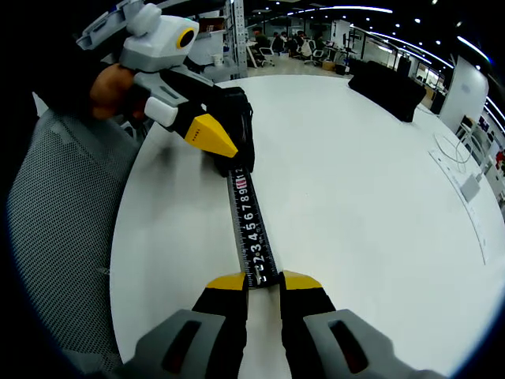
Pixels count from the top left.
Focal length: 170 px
The distance between the lens and the tape measure is 0.12 m.
